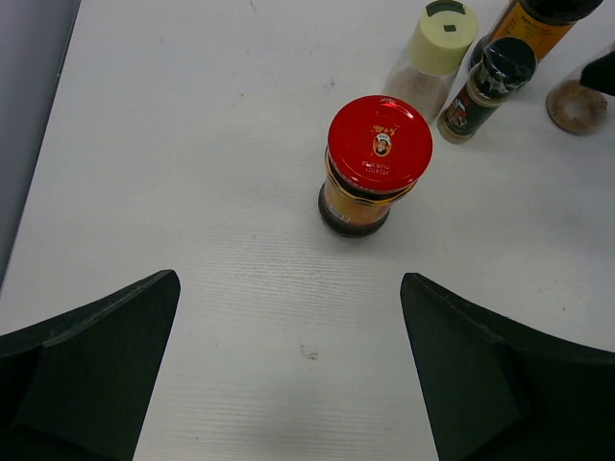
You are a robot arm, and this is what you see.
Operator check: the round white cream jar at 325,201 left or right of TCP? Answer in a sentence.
This image doesn't seem to have a round white cream jar in it.

